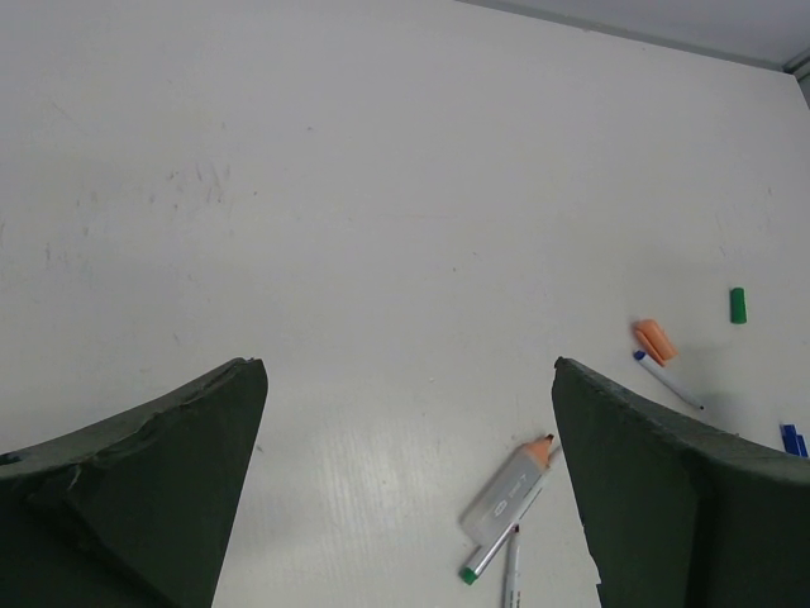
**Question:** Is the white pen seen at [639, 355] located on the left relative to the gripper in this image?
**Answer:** No.

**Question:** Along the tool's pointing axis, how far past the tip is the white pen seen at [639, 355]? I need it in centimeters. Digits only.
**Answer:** 18.2

